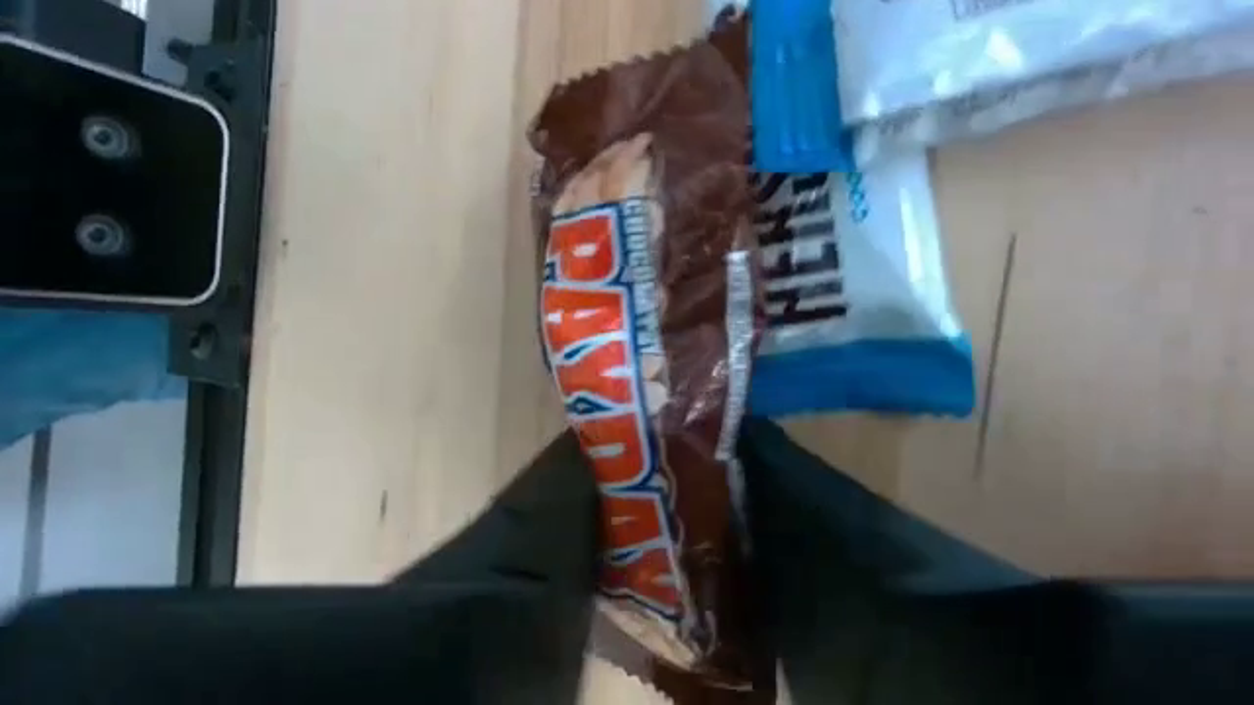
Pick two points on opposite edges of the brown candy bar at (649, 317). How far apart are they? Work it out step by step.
Real size ≈ 7.8 cm
Edge pixels: (636, 61), (669, 669)
Apparent size = √((669 - 636)² + (669 - 61)²) = 609 px
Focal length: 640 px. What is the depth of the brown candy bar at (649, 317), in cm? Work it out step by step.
Distance from the camera = focal length × real size / apparent size = 640 × 7.8 / 609 = 8.2 cm
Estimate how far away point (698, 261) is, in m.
0.076
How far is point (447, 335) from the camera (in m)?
0.123
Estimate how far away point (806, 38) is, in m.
0.082
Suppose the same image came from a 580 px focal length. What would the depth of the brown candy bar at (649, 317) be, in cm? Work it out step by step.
Distance from the camera = focal length × real size / apparent size = 580 × 7.8 / 609 = 7.4 cm
